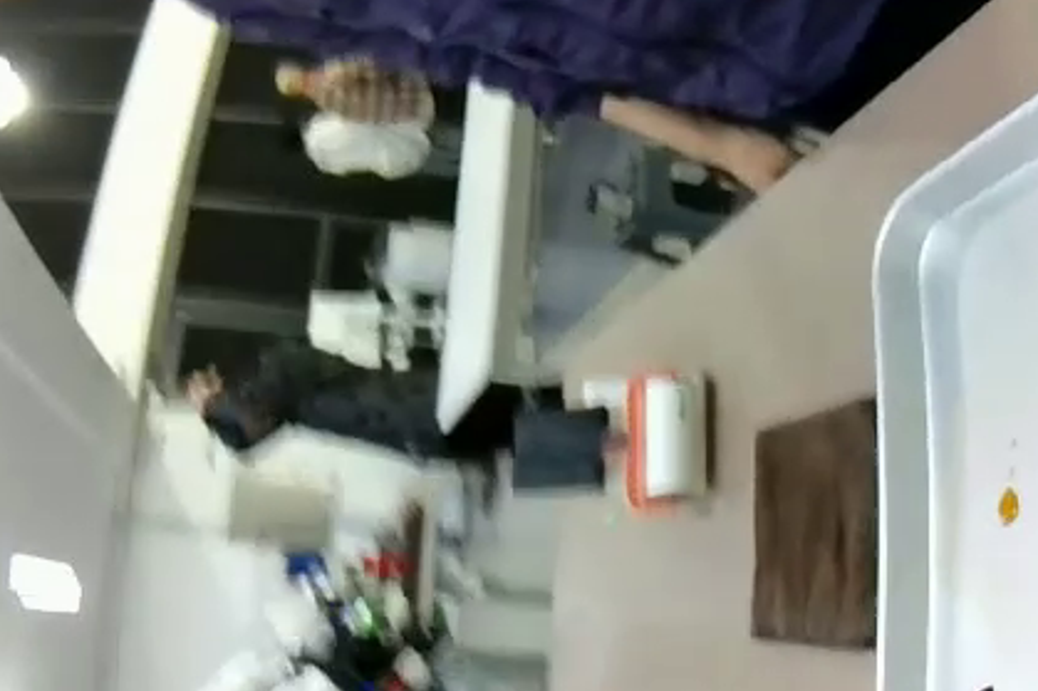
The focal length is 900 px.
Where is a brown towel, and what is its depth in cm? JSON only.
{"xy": [813, 593], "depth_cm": 58.1}
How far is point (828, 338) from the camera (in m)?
0.61
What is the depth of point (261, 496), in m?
6.23
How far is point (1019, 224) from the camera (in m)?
0.43
